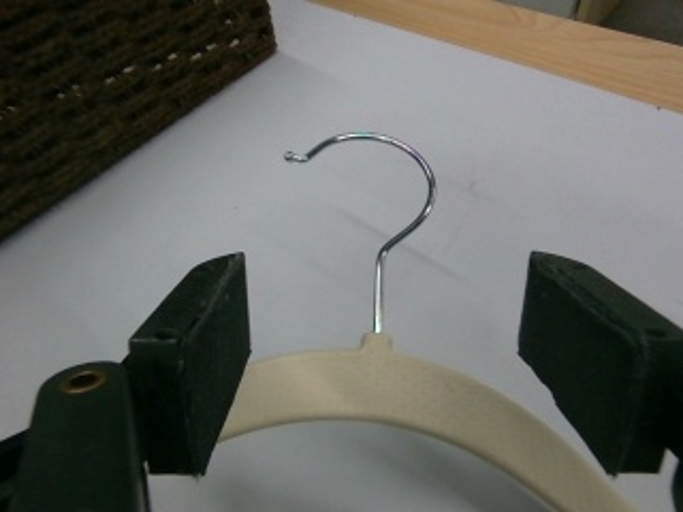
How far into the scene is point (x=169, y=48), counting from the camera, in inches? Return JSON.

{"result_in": 9.8}

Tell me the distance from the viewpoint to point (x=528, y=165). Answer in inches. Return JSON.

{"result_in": 8.5}

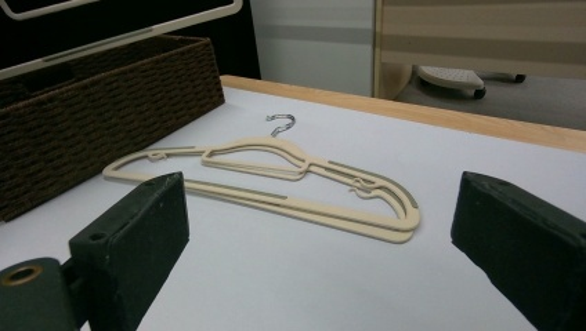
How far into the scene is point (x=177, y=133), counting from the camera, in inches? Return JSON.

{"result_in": 19.9}

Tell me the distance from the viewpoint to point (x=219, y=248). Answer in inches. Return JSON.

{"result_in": 11.6}

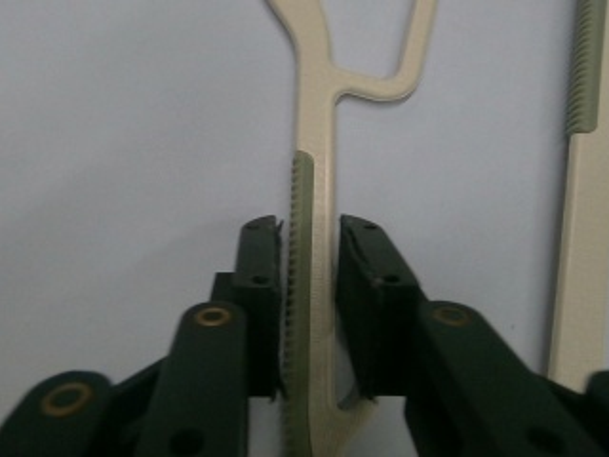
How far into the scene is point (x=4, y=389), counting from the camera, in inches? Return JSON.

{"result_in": 3.8}

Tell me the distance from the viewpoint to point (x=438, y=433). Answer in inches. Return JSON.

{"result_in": 2.6}

